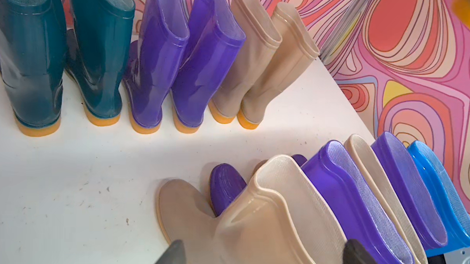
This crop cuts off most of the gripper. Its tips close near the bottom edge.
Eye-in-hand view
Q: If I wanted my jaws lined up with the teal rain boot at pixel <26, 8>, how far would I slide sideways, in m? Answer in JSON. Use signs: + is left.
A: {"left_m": 0.251}
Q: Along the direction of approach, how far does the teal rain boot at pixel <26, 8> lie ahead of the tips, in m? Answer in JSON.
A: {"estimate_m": 0.227}
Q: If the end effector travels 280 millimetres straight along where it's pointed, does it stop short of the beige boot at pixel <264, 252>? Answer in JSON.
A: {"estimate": false}
